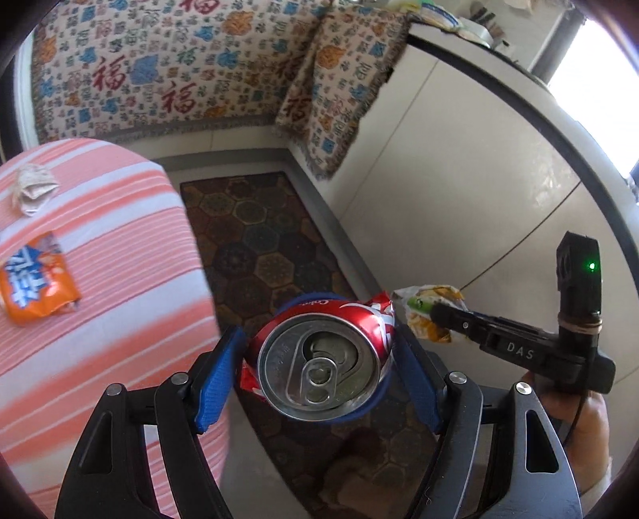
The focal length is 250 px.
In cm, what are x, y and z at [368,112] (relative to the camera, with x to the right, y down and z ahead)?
(15.3, -45.6, 63.4)

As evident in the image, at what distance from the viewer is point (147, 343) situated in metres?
0.157

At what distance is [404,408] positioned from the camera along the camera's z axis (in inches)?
25.92

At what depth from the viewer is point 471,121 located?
1.323 ft

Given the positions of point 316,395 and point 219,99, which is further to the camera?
point 219,99

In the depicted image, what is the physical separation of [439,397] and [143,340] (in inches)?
8.02

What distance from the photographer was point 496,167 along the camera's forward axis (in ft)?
1.296

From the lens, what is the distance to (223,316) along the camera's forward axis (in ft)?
2.131

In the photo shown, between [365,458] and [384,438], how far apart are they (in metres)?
0.089

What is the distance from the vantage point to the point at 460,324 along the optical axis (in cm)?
16.3

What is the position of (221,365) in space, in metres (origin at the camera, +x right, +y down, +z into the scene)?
(-0.037, 0.040, 0.084)

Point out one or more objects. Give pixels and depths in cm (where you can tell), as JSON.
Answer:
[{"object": "dark hexagon-patterned rug", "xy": [256, 248], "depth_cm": 82.0}, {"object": "crushed red soda can", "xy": [320, 359]}, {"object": "orange snack packet", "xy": [34, 286]}, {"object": "pink-and-white striped cloth", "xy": [120, 248], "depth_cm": 18.6}, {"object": "crumpled tissue", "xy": [34, 192]}]

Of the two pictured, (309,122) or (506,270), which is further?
(309,122)

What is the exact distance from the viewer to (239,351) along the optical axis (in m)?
0.105

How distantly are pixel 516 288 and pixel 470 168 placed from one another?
0.939 ft

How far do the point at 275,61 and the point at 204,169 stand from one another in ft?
1.763

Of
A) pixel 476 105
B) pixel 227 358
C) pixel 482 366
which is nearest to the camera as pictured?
pixel 227 358

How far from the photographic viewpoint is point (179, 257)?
0.688 feet
